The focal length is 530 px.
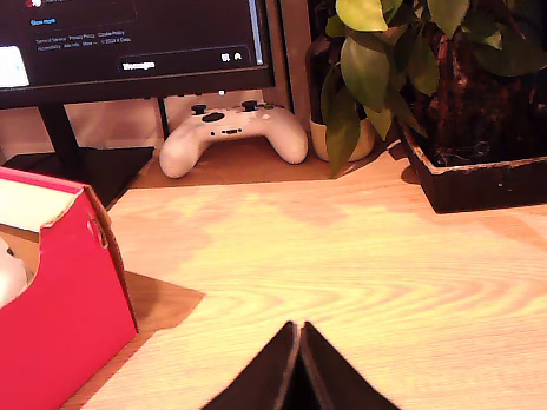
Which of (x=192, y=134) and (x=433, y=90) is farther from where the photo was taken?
(x=192, y=134)

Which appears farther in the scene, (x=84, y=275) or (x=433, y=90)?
(x=433, y=90)

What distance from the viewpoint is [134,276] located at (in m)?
0.423

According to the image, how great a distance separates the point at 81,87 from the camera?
471 mm

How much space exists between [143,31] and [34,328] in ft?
0.832

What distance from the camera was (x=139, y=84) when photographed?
45.9cm

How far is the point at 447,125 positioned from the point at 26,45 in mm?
368

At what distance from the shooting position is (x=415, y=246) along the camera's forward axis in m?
0.403

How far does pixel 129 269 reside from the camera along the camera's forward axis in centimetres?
43.4

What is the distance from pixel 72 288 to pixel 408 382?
196 mm

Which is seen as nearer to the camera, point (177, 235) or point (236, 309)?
point (236, 309)

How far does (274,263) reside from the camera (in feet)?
1.349

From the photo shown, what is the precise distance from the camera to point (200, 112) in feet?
2.005

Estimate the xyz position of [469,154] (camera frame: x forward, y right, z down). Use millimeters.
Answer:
(478, 176, -45)

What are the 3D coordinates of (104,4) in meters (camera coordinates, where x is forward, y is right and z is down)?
(0.437, -0.134, -0.159)

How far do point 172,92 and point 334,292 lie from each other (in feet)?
0.721

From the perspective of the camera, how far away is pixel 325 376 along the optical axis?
99mm

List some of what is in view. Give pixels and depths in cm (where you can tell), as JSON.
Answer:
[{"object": "table", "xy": [377, 280], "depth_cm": 37.3}, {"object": "white game controller", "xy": [234, 133], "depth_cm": 58.6}, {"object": "plant", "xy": [436, 34]}]
